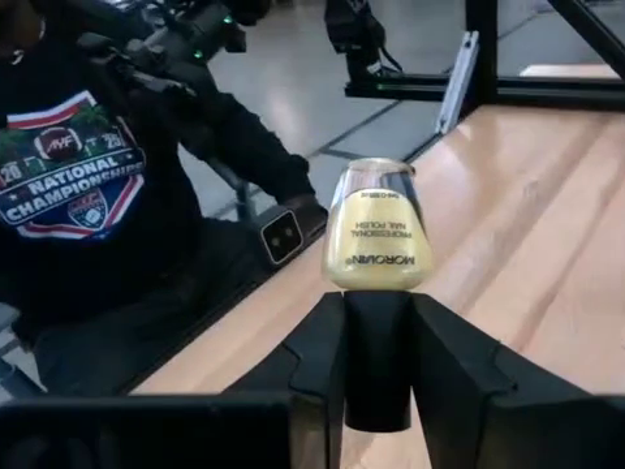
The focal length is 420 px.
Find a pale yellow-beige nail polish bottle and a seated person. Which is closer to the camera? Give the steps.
Pale yellow-beige nail polish bottle: at (370, 237), depth ~ 9.8 cm
Seated person: at (68, 196), depth ~ 46.9 cm
Compare the depths: 9.8 < 46.9
Answer: pale yellow-beige nail polish bottle
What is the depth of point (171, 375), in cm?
34.9
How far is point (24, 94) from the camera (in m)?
0.438
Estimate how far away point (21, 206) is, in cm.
44.7
